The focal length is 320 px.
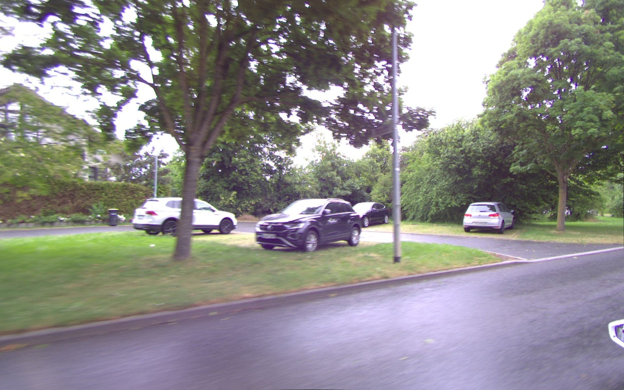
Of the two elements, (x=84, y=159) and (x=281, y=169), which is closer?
(x=84, y=159)

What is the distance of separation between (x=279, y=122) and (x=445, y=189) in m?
15.1

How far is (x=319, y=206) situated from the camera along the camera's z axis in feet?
38.8

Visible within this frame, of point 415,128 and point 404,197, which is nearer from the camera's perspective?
point 415,128

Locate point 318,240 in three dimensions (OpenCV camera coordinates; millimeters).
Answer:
(115, 1187, 9244)

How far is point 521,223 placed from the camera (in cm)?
1750

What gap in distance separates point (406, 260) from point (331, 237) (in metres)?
3.03

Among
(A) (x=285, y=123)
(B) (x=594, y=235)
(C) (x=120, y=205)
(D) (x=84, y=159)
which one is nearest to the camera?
(A) (x=285, y=123)

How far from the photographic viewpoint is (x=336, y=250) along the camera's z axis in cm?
903

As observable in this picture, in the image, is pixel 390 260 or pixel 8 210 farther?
pixel 8 210

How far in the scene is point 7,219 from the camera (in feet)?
63.2

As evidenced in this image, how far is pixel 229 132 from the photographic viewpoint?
10.0 metres

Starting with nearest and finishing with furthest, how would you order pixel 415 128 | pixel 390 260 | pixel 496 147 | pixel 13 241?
pixel 390 260, pixel 415 128, pixel 13 241, pixel 496 147

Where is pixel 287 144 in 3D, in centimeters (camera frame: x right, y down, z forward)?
(-91, -173, 1086)

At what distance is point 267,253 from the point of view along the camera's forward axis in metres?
8.13

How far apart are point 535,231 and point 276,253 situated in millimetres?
12922

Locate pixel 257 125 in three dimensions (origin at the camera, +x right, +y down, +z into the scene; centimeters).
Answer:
(-181, -221, 1022)

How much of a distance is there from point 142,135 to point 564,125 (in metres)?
16.1

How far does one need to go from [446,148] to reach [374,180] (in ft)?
59.0

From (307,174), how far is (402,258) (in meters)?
26.6

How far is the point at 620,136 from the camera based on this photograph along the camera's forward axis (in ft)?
49.7

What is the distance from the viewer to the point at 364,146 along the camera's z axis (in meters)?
8.58

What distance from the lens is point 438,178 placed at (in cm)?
2124
